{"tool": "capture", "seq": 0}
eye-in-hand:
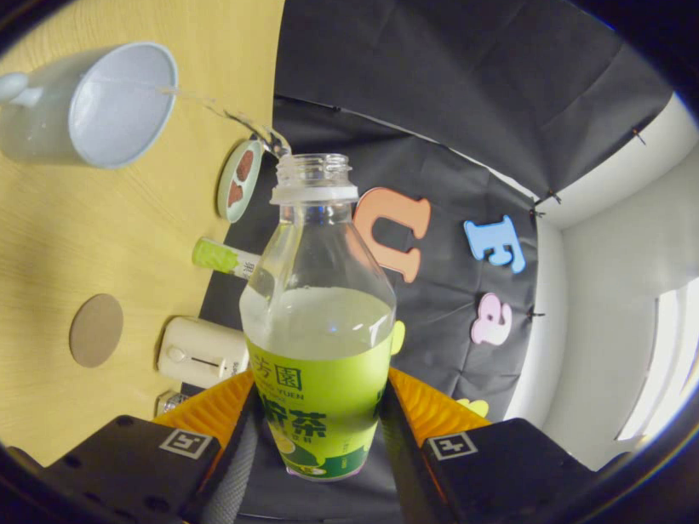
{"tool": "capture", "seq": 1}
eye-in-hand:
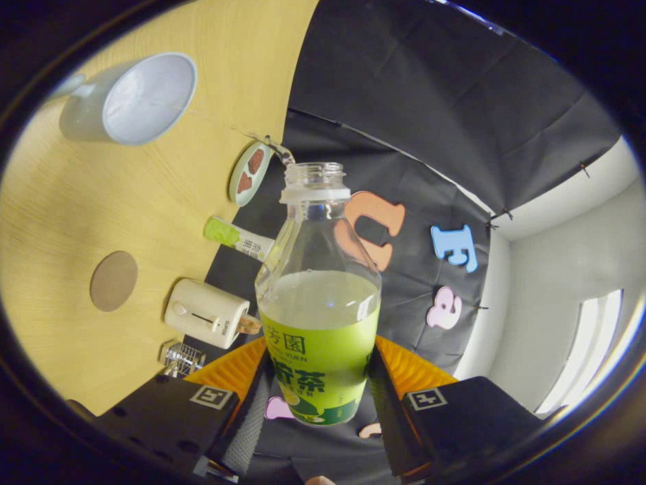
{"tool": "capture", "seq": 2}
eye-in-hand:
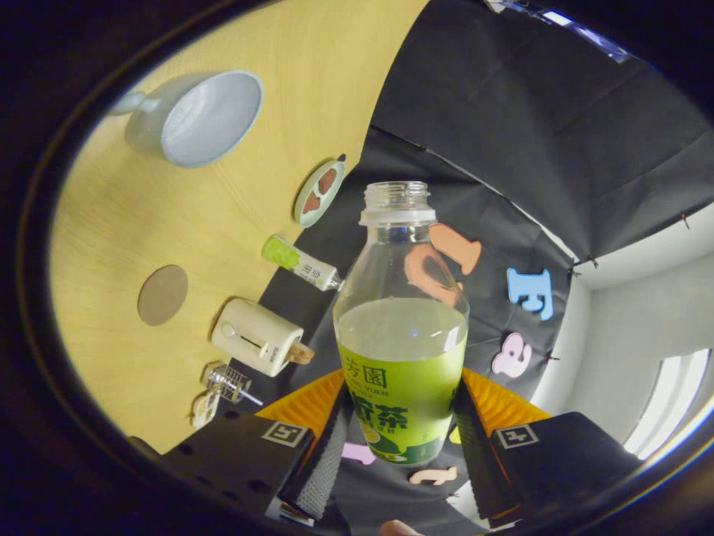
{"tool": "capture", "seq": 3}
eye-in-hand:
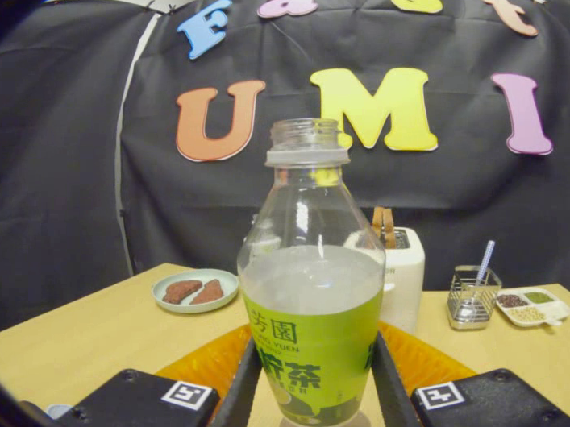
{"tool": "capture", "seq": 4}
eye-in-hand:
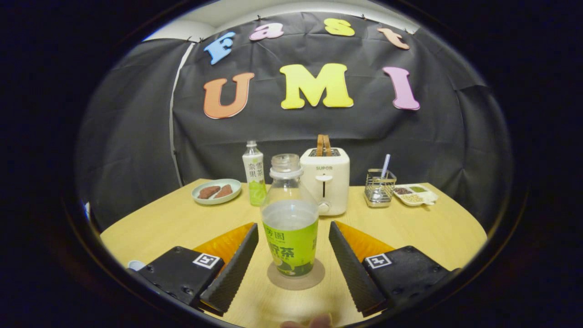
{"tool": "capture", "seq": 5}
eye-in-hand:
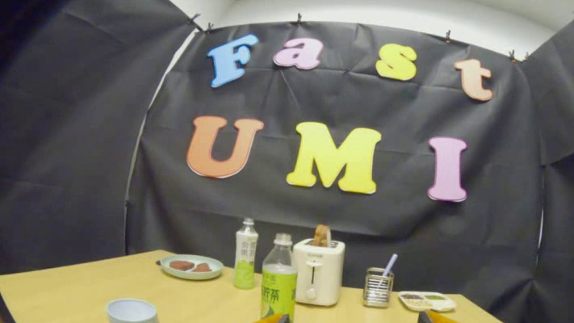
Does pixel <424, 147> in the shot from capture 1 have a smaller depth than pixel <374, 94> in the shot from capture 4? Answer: No
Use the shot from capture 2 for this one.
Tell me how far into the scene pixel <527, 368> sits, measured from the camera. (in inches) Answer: 37.0 in
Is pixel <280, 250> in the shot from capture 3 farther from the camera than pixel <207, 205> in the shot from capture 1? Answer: No
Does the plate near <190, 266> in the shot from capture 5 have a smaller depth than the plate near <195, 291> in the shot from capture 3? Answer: No
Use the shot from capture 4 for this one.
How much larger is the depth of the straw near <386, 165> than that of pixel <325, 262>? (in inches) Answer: 8.5 in
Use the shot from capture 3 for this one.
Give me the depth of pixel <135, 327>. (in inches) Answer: 15.4 in
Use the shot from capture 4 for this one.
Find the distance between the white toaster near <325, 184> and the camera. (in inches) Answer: 14.0 in
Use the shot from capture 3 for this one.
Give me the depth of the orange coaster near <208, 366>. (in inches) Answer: 3.7 in
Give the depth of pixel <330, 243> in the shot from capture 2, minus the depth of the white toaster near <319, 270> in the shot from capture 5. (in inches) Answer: 9.0 in
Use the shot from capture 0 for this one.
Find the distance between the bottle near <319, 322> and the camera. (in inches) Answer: 3.6 in
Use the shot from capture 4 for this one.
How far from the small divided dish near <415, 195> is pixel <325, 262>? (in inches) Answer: 16.3 in
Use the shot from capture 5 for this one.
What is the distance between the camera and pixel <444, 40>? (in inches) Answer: 45.1 in
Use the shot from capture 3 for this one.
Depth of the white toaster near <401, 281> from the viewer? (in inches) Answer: 13.0 in
